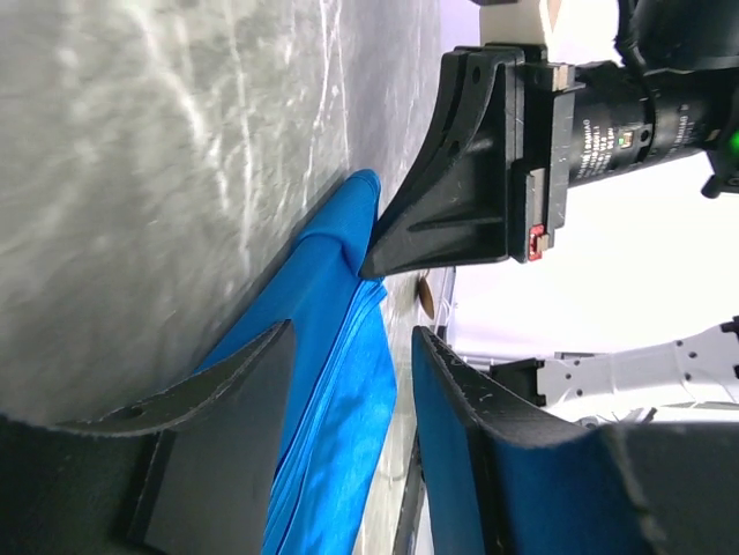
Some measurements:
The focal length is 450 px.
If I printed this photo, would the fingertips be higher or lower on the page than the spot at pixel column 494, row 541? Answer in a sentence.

The fingertips are higher in the photo.

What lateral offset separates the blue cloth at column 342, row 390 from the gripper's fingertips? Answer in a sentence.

The arm's lateral step to align the jaws with the blue cloth at column 342, row 390 is 0.8 cm left.

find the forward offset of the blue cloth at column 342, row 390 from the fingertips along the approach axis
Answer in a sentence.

Measured along the approach axis, the fingertips are short of the blue cloth at column 342, row 390 by 2.4 cm.

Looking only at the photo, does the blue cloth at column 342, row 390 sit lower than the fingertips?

Yes.

